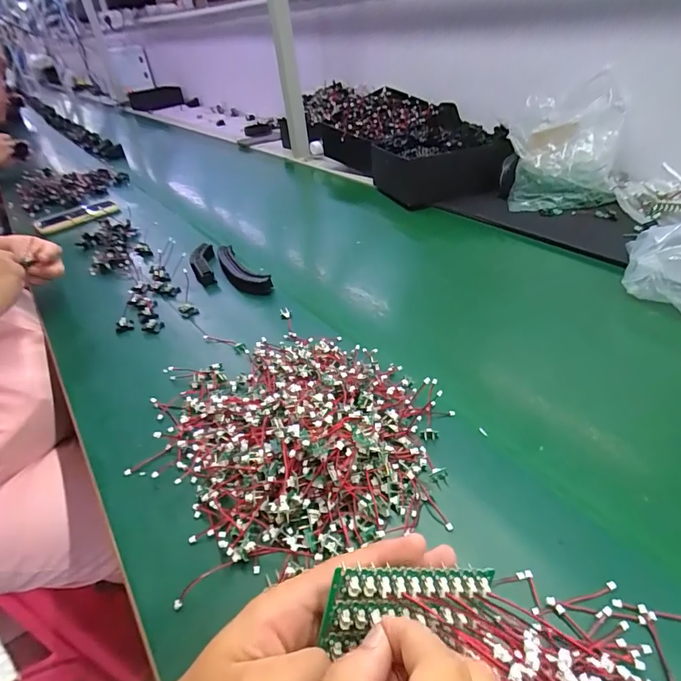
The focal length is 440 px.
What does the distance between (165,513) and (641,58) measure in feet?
3.85

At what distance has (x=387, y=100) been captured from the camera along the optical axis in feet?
3.67

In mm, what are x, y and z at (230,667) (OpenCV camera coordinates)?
(-48, 142, 192)

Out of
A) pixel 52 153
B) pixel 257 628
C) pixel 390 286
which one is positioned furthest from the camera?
pixel 52 153

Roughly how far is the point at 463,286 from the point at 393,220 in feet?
0.60

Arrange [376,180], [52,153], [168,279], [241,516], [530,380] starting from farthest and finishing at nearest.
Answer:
1. [52,153]
2. [376,180]
3. [530,380]
4. [168,279]
5. [241,516]

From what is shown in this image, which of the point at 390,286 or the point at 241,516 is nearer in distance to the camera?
the point at 241,516

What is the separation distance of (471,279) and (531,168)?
236mm

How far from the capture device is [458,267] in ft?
2.68

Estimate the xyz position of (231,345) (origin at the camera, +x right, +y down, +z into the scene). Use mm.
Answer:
(-136, 6, 551)

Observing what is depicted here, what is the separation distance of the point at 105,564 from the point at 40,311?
38.5cm

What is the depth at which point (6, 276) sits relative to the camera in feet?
1.77

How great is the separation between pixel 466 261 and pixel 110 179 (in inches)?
40.67

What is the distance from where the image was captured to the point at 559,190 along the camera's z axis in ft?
2.69

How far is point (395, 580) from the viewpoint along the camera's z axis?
8.04 inches

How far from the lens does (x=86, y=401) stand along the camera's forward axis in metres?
0.50

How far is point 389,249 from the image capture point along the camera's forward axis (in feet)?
2.89

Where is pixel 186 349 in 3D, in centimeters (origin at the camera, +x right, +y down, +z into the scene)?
(-19.8, 1.1, 56.8)

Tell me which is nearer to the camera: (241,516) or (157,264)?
(241,516)

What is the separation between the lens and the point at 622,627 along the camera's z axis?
0.884ft

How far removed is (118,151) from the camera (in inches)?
60.86

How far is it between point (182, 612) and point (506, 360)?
0.68 metres

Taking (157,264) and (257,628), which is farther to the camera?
(157,264)
